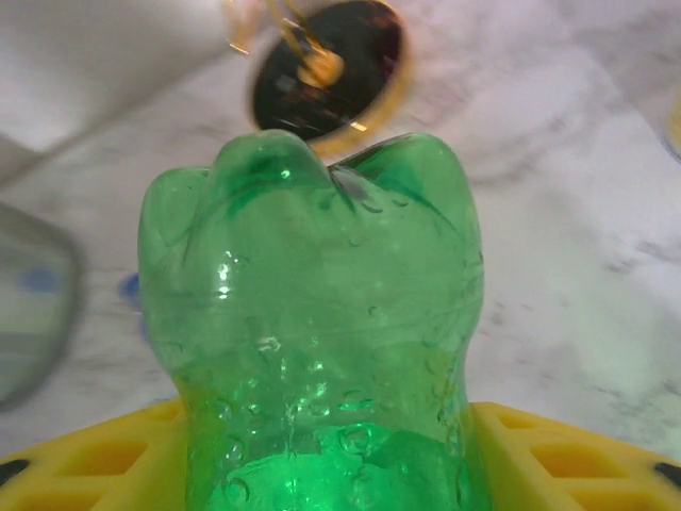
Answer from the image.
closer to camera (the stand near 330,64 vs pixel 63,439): pixel 63,439
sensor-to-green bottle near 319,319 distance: 7.3 cm
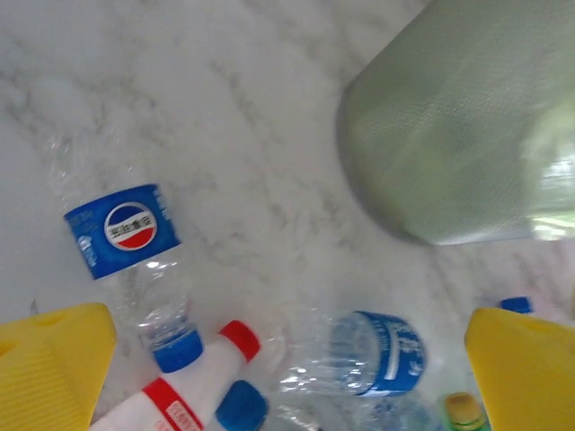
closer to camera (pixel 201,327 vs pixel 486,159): pixel 486,159
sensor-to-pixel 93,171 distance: 24.4 cm
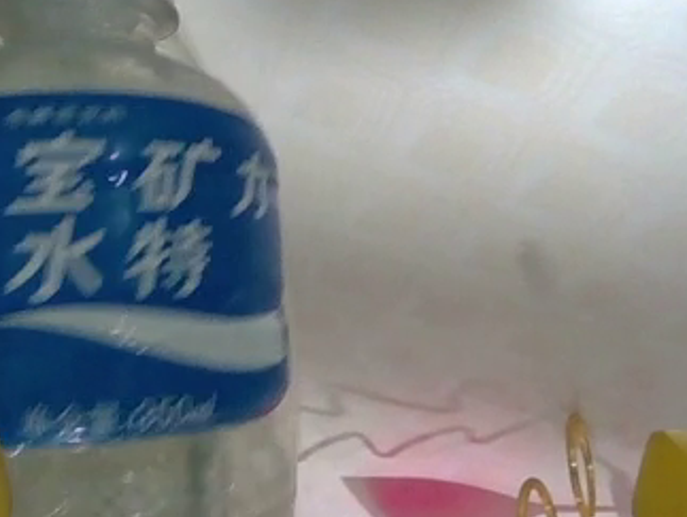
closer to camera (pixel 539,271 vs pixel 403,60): pixel 403,60
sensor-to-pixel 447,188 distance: 33.1 cm
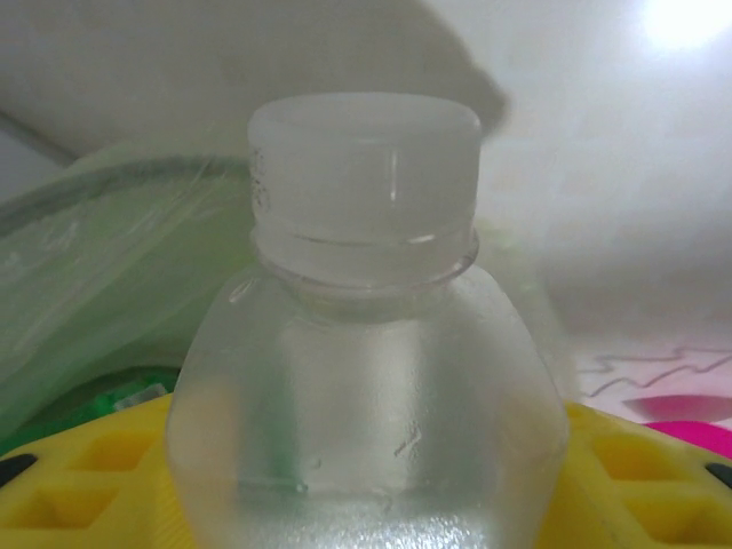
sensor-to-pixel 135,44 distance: 30.0 cm
